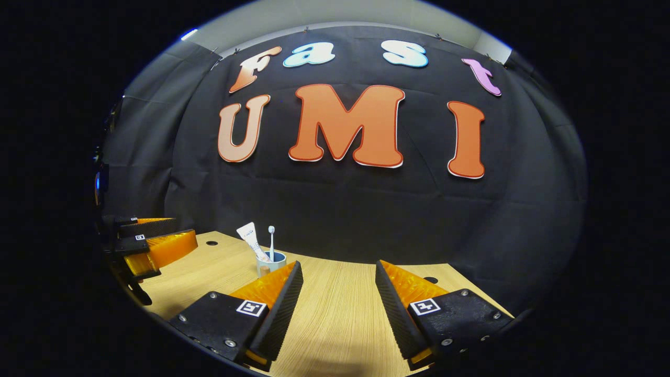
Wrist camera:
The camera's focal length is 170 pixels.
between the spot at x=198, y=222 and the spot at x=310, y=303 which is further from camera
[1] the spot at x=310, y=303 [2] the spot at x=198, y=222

[2]

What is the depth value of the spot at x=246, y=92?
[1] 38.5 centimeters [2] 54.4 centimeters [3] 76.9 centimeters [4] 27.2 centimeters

[2]

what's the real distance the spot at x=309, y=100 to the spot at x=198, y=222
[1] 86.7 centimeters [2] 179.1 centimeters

[1]

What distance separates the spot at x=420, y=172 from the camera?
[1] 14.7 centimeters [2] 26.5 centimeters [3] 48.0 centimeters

[3]

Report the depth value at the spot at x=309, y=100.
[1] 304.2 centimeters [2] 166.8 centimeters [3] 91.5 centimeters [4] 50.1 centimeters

[4]

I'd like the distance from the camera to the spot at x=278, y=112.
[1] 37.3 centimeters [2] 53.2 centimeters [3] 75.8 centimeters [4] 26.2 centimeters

[2]

